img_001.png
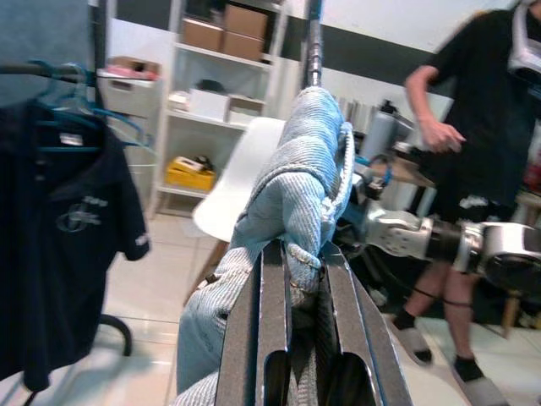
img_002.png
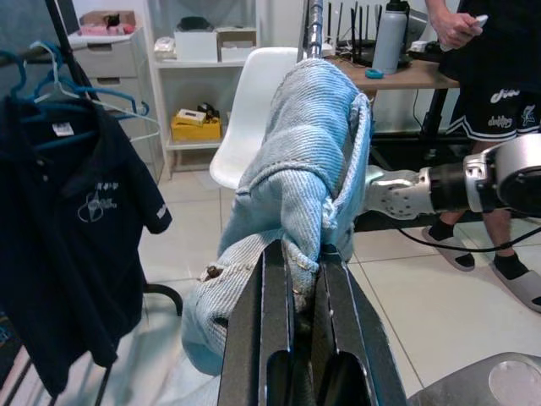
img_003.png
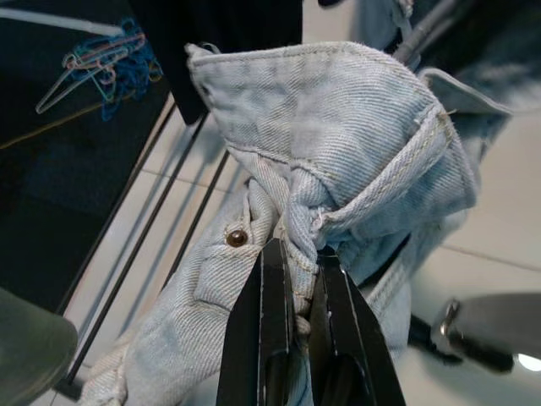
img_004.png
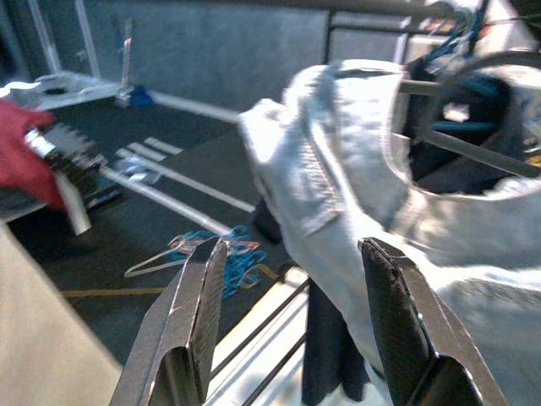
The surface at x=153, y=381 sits 6.1 cm from the camera.
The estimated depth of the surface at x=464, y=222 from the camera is 20.5 cm.
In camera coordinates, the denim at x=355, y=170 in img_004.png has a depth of 22.4 cm.
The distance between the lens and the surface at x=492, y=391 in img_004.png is 6.4 cm.
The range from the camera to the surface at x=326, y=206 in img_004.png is 22.0 cm.
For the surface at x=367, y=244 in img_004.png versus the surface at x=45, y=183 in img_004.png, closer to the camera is the surface at x=367, y=244 in img_004.png.
